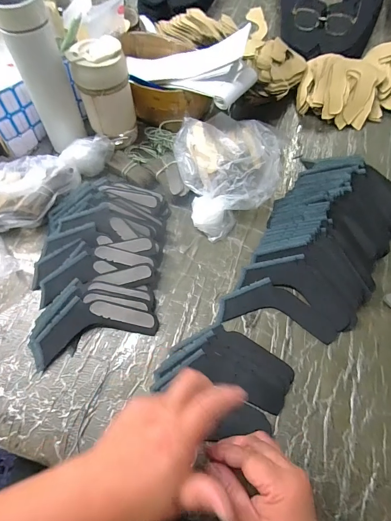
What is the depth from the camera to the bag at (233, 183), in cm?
50.6
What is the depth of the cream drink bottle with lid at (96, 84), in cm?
51.9
